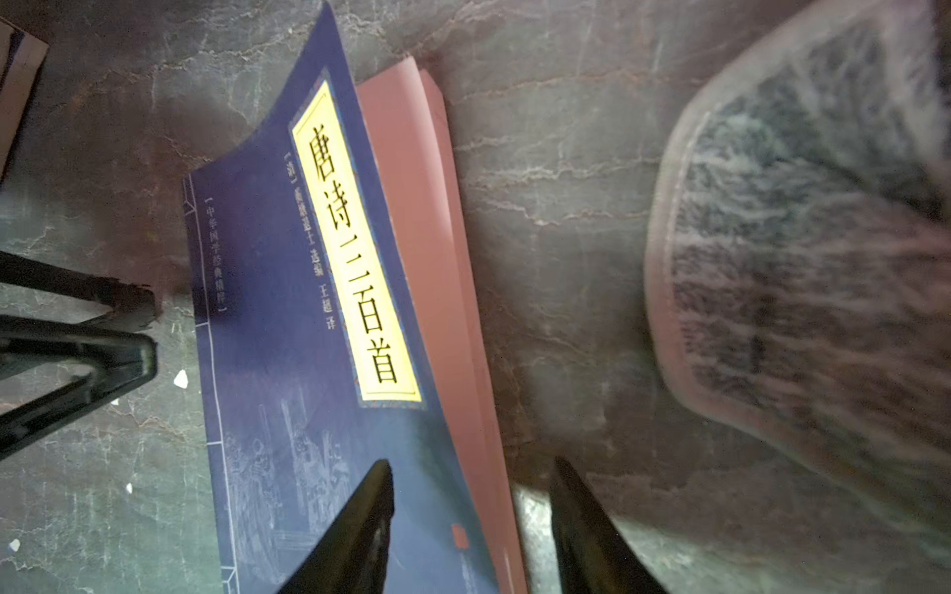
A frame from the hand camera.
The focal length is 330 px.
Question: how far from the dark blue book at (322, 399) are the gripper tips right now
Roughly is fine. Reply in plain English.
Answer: Measured at the fingertips, my distance to the dark blue book at (322, 399) is 0.07 meters.

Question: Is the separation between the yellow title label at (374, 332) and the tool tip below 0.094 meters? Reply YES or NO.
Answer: YES.

